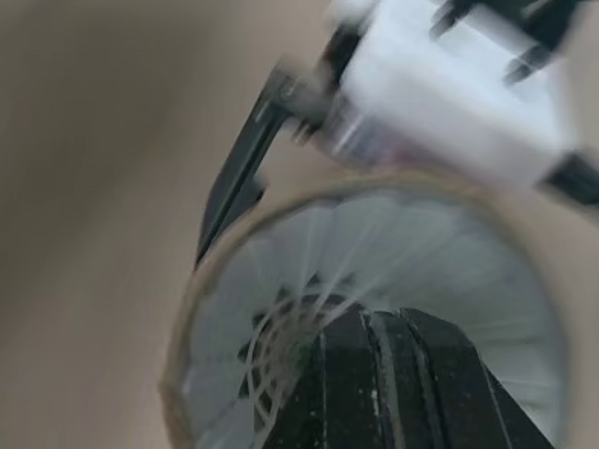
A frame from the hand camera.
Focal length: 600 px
Input: Tell me which of the spot at 465,399 and the spot at 358,125 is more distant from the lens.
Output: the spot at 358,125
Input: I'd like the distance from the camera to the spot at 386,104. Report lengths in m. Round it.
Output: 0.13 meters
Input: How far away does the spot at 534,439 sit from the point where this was shot, in m? Round it.
Output: 0.06 meters
Input: Looking at this photo, is the spot at 271,381 farther from the camera than the spot at 301,108? Reply YES or NO.
Output: NO
Input: Say whether the spot at 367,408 is located less than 0.03 meters from the camera that shot this. Reply YES or NO.
Output: NO
Input: what's the real distance the spot at 386,104 to the spot at 367,408
Report lengths in m. Round it.
Output: 0.08 meters
